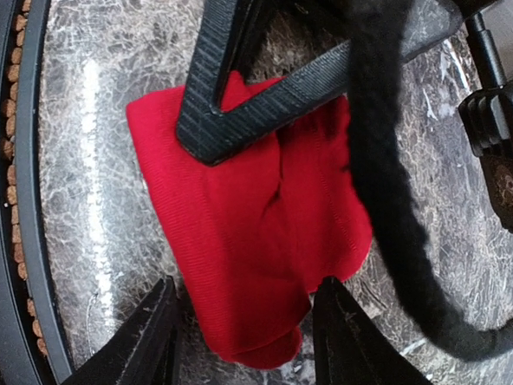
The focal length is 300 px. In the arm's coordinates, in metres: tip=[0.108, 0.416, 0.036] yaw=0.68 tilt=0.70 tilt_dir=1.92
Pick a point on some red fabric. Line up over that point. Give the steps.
Red fabric: pixel (272, 221)
Where the gripper would land: (244, 288)
Offset right in the image ≈ 0.009 m
Offset up in the image ≈ 0.020 m
Image right, in the arm's axes = (cos(yaw), sin(yaw)) = (cos(0.68), sin(0.68)) = (0.778, 0.629)
Image up, in the arm's axes = (-sin(yaw), cos(yaw)) = (-0.629, 0.778)
Move = offset right × image right + offset up × image up = 0.009 × (0.778, 0.629) + 0.020 × (-0.629, 0.778) = (-0.006, 0.021) m
New position = tip + move = (0.108, 0.416) + (-0.006, 0.021) = (0.102, 0.437) m
Length of the move = √((-0.006)² + 0.021²) = 0.022 m
Lined up before the move (within 0.02 m)? 0.022 ≥ 0.02, so no
